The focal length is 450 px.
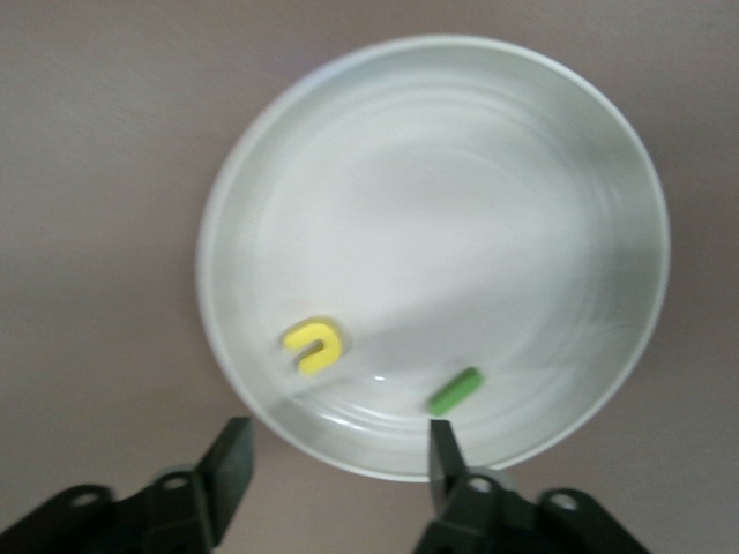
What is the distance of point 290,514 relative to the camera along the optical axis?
0.255m

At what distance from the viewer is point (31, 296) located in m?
0.210

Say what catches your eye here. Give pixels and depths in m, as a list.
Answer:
- beige plate (462, 208): 0.199 m

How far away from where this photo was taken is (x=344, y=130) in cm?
18.2

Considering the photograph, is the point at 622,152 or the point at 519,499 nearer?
the point at 519,499

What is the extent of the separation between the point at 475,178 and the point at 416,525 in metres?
0.201

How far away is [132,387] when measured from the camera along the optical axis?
226mm

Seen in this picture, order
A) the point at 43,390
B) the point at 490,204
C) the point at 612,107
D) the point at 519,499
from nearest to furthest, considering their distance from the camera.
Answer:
1. the point at 519,499
2. the point at 612,107
3. the point at 490,204
4. the point at 43,390

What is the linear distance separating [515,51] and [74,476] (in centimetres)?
29.8

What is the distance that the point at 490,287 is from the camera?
0.695 feet

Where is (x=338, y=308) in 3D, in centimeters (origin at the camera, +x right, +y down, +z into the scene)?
(-1.6, 1.4, 21.2)

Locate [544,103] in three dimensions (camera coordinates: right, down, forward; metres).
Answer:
(0.067, -0.069, 0.174)

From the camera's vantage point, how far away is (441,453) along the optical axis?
0.130m

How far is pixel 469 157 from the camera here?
192 mm

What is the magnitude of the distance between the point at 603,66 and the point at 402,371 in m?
0.163

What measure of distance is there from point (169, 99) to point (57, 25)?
48 millimetres

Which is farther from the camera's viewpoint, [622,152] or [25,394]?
[25,394]

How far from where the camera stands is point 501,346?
22.1cm
